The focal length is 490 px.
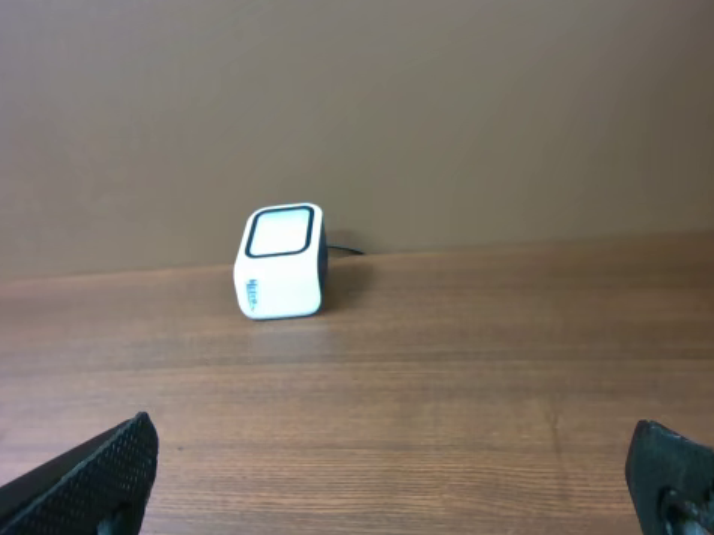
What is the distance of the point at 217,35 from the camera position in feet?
1.827

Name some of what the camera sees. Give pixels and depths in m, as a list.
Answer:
- white scanner (284, 263): 0.507 m
- wooden table (547, 341): 0.420 m
- brown wall (517, 116): 0.545 m

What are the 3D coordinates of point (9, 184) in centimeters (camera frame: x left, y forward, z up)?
(46.4, 68.4, 11.2)

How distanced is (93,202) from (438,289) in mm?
478

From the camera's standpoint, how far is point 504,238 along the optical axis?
24.02 inches

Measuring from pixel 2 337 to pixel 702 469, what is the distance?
0.692m

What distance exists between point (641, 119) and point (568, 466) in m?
0.413

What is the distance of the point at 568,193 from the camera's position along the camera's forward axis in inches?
22.58

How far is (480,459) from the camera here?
320mm

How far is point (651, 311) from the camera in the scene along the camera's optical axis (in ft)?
1.425

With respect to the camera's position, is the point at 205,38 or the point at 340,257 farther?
the point at 340,257

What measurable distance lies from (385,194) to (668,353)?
1.172ft

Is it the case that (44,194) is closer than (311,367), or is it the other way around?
(311,367)

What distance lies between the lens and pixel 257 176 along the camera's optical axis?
627mm

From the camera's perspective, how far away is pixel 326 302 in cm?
54.7

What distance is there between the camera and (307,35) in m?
0.543

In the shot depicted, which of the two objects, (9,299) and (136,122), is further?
(9,299)

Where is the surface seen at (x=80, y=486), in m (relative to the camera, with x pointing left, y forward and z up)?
(0.041, 0.075, -0.033)
